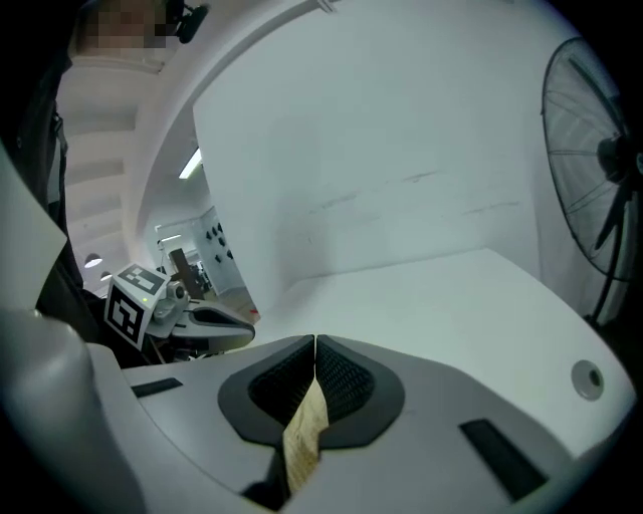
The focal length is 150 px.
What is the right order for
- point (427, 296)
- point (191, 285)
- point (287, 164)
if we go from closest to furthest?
point (427, 296) → point (287, 164) → point (191, 285)

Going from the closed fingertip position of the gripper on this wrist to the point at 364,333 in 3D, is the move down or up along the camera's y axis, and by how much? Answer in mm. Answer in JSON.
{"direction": "down", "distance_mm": 101}

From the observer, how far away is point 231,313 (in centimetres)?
20.5

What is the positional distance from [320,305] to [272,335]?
16.8 cm

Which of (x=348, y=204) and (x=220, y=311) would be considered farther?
(x=348, y=204)

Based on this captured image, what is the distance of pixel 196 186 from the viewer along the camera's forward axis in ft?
10.214

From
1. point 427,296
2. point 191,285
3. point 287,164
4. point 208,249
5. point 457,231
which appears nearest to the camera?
point 427,296

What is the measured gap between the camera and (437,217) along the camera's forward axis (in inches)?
16.79

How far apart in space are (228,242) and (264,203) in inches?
14.69

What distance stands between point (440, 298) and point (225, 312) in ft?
1.407

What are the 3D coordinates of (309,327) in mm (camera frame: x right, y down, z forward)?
(-21, 177, 376)

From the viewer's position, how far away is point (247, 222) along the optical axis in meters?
0.725

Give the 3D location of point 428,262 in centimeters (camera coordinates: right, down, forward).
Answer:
(38.2, 0.8, 45.8)

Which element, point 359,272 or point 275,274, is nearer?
point 359,272

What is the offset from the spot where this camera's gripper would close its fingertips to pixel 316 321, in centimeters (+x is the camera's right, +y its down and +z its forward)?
(0.4, 11.3, 28.4)

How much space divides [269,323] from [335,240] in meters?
0.387

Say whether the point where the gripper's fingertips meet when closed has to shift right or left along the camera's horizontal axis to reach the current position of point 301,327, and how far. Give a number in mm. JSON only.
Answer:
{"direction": "left", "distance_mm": 37}

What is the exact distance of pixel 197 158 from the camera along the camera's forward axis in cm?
238.0

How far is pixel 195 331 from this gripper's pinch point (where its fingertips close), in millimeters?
145

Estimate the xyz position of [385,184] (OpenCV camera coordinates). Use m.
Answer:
(0.228, -0.258, 0.458)

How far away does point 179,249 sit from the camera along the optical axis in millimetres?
1489

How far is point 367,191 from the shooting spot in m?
0.489

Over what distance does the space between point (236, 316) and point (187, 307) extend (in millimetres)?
73

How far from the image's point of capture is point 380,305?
14.09 inches

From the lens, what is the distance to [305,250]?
661mm

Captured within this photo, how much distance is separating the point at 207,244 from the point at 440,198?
16.245 feet

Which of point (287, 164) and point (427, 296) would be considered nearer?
point (427, 296)
